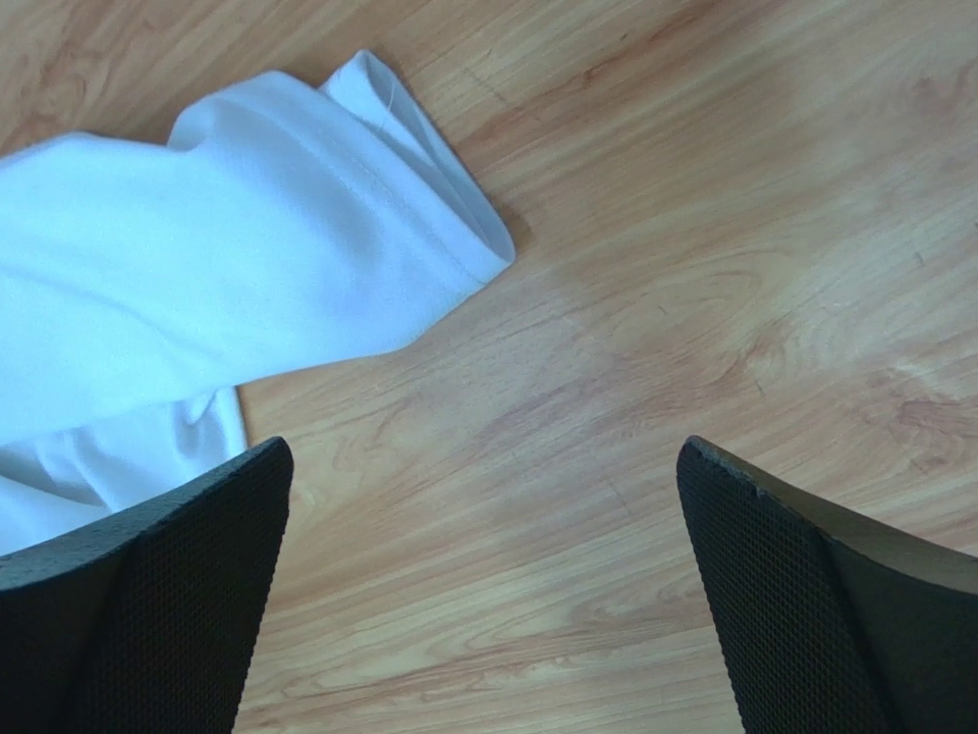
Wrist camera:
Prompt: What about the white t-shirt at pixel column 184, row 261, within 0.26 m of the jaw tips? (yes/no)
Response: Yes.

